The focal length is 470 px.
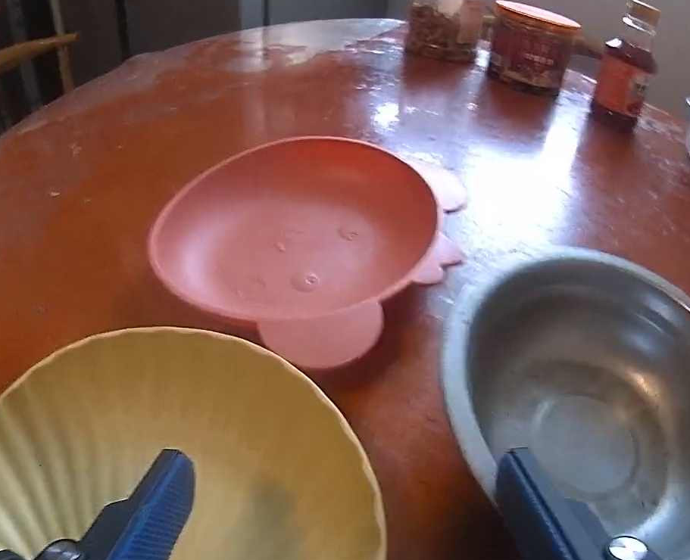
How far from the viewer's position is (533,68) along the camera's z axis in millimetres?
461

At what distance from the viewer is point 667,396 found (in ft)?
0.560

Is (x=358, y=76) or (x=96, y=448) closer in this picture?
(x=96, y=448)

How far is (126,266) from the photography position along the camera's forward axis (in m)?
0.235

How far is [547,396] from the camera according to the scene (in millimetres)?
185

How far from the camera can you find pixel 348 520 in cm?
12.4

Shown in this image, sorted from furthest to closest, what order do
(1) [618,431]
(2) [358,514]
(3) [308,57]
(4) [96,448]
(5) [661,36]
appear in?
(5) [661,36]
(3) [308,57]
(1) [618,431]
(4) [96,448]
(2) [358,514]

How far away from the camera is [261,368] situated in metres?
0.159

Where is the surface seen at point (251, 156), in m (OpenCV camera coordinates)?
(-0.056, -0.075, 0.271)

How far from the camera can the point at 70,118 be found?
0.391 m

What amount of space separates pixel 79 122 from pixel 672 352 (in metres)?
0.490

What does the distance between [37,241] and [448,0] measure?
1.646 ft

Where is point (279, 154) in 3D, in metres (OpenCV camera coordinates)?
(-0.040, -0.077, 0.277)

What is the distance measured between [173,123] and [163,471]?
13.51 inches

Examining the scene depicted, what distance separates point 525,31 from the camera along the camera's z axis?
0.442 meters

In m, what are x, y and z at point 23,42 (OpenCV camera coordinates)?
(-1.170, -0.915, 1.251)

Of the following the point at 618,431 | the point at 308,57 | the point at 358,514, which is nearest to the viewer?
the point at 358,514

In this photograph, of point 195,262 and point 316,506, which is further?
point 195,262

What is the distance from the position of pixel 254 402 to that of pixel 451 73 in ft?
1.552

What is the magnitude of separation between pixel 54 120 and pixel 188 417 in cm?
39.8

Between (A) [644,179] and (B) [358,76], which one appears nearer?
(A) [644,179]

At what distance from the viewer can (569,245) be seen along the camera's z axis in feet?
0.882

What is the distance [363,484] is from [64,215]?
26.2 cm
